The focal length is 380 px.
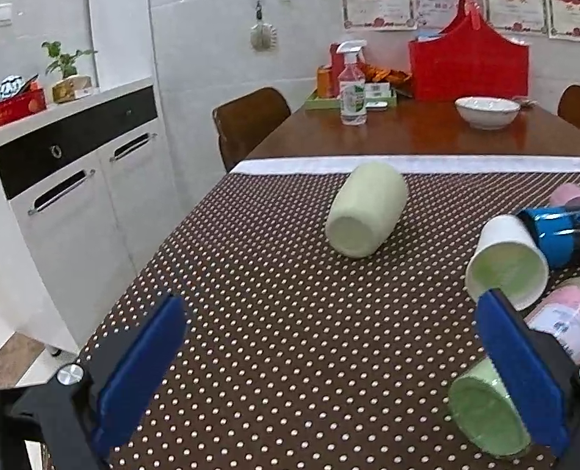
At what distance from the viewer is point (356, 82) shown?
0.883 meters

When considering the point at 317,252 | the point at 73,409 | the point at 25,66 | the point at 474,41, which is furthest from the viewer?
the point at 25,66

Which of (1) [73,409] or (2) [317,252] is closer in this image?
(1) [73,409]

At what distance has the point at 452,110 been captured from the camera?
998 mm

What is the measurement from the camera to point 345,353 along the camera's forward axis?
0.961ft

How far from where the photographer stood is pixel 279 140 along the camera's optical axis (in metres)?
0.859

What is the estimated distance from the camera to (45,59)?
121.1 centimetres

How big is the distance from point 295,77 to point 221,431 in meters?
1.388

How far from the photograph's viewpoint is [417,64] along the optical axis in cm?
110.0

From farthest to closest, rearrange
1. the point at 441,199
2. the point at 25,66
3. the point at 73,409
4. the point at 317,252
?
the point at 25,66 > the point at 441,199 > the point at 317,252 > the point at 73,409

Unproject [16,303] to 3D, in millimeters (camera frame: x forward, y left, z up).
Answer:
(1103, 1017, -283)

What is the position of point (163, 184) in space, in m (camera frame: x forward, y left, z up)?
(1.649, 0.586, 0.220)

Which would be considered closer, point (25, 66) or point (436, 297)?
point (436, 297)

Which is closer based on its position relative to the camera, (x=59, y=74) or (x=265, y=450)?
(x=265, y=450)

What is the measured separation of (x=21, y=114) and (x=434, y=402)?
1.280 meters

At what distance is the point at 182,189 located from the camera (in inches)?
70.18

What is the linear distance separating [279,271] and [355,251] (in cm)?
8.4

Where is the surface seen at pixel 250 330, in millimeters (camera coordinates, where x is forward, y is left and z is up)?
(330, 37, -86)

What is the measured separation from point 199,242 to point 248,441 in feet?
0.946

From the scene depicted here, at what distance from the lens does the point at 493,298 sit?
100 mm

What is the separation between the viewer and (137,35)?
1416 mm

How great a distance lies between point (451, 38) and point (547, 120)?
420 millimetres

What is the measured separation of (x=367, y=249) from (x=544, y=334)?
12.24 inches
